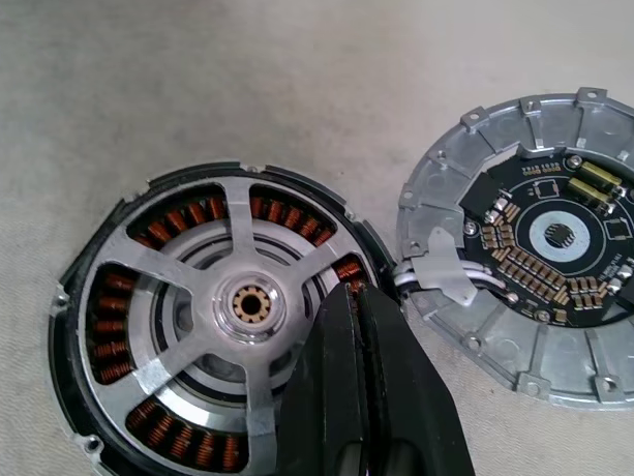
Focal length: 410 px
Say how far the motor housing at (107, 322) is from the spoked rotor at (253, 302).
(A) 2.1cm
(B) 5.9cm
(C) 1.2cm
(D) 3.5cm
D
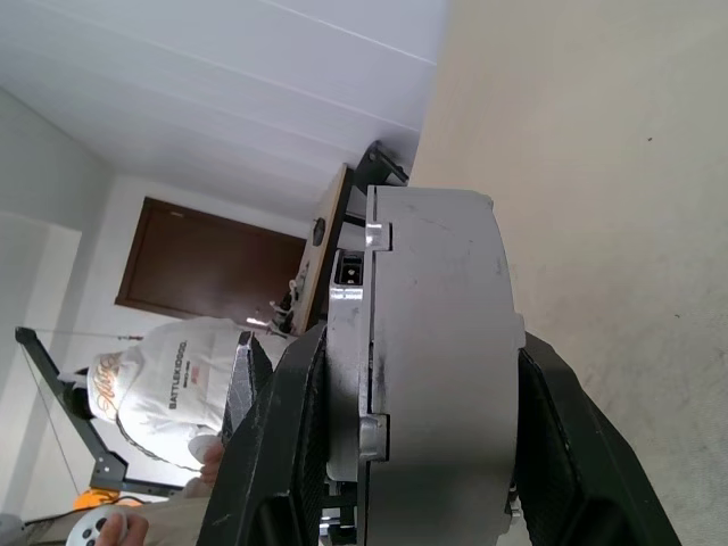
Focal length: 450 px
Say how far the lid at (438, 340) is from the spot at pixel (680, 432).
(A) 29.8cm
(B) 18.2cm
B
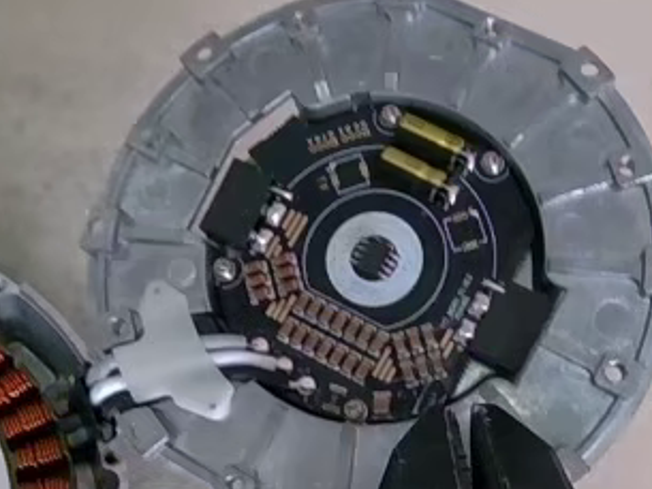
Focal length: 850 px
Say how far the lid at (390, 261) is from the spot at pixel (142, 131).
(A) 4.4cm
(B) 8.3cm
A
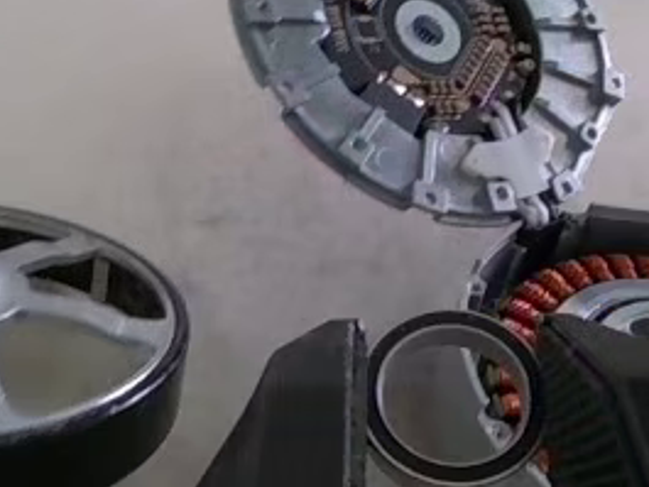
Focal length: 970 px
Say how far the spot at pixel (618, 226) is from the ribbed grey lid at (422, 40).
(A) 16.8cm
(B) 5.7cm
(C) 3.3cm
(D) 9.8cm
B
